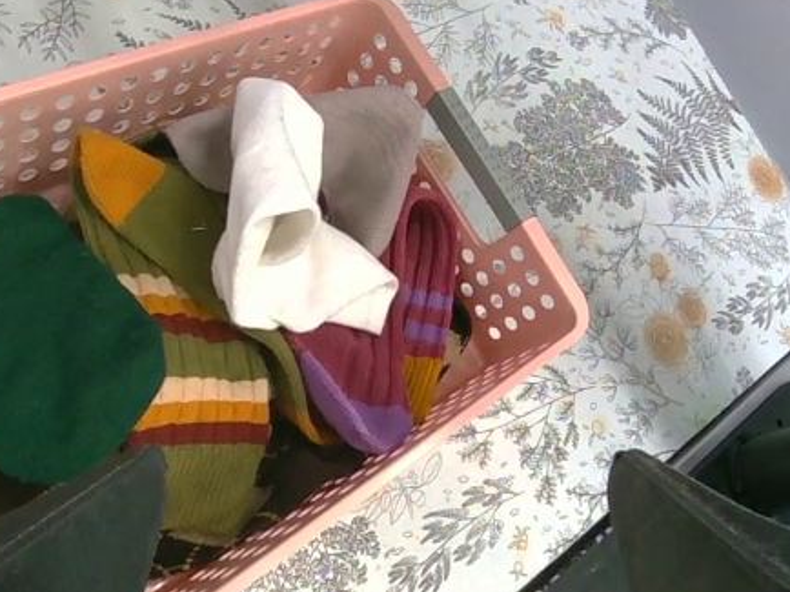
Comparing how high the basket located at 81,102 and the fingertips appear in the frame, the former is higher.
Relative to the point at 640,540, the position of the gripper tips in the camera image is higher.
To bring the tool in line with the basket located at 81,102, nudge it left.
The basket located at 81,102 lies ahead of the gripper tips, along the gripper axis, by 8.4in.
